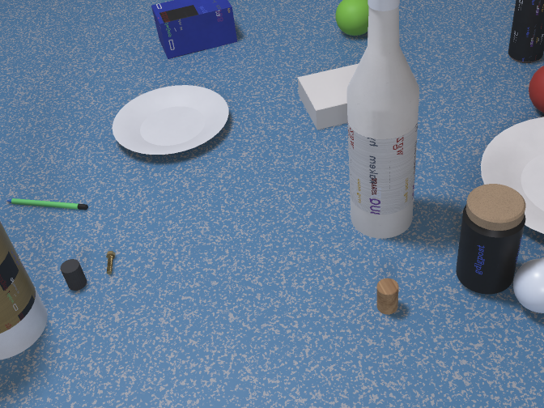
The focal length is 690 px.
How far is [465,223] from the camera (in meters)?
0.697

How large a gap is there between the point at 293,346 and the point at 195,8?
2.155 ft

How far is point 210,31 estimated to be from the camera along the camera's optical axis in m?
1.162

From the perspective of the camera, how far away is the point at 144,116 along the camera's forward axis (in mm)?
1043

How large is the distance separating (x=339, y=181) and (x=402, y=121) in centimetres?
20.9

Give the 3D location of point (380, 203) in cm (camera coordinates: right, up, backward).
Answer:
(12.3, 0.0, -78.1)

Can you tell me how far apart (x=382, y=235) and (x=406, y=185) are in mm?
75

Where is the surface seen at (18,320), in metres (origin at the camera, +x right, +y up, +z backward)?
(-0.264, -0.121, -0.729)

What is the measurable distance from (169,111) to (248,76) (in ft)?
0.479

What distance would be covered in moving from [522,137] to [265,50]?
1.514 feet

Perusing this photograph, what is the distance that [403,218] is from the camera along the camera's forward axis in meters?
0.807

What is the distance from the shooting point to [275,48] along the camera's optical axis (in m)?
1.162

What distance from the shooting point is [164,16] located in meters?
1.140

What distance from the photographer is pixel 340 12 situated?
1.138m

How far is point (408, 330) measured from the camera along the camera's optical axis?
719 mm

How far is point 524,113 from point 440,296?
1.193ft

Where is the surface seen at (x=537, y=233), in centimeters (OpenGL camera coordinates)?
(31.3, -3.5, -80.0)

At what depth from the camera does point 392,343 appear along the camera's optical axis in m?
0.710
